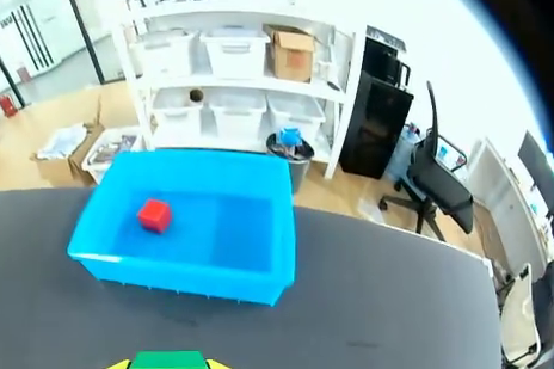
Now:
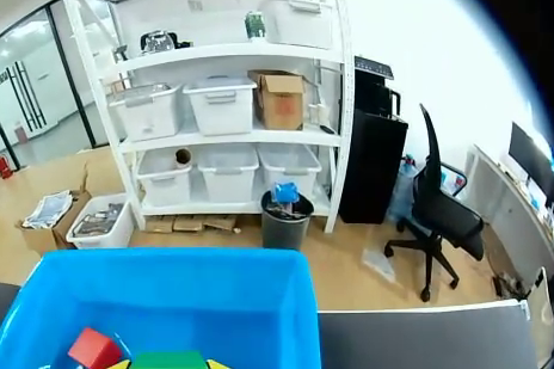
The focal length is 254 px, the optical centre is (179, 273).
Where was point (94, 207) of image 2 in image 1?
[108, 138]
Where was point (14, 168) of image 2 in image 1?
[19, 107]
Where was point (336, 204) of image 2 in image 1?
[336, 154]
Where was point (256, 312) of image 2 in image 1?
[258, 199]
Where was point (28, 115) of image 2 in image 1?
[33, 55]
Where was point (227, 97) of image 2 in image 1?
[241, 47]
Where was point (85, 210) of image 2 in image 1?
[99, 141]
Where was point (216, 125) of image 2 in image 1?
[229, 71]
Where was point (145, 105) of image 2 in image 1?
[162, 48]
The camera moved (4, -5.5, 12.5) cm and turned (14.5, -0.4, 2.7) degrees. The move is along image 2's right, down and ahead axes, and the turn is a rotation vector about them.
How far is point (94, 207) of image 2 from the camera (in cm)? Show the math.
Same point in image 1: (108, 138)
Lens distortion: too large to triangulate
Depth by eye: about 151.6 cm
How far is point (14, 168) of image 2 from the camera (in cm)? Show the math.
Same point in image 1: (19, 107)
Lens distortion: too large to triangulate
Depth by eye: about 304.0 cm
